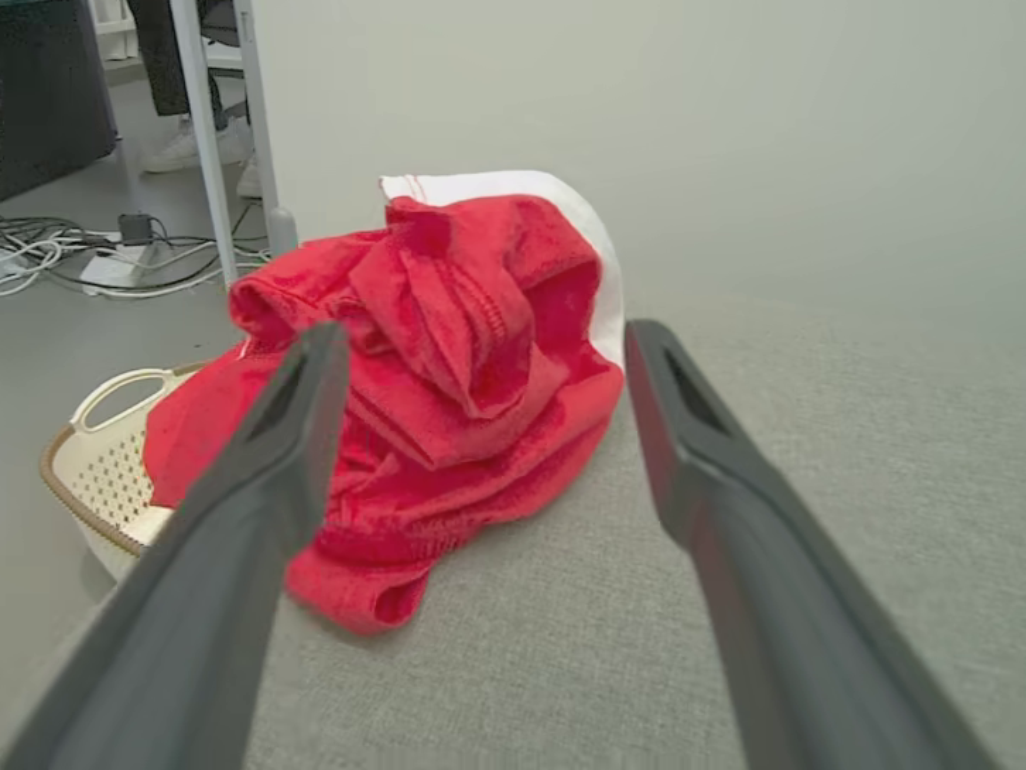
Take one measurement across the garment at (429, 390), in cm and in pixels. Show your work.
Physical size ≈ 16.2 cm
Opposite edges: (252, 274), (569, 482)
Size in the image = √((569 - 252)² + (482 - 274)²) = 379 px
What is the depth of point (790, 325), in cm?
45.1
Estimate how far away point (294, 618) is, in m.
0.257
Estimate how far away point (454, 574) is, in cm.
27.1
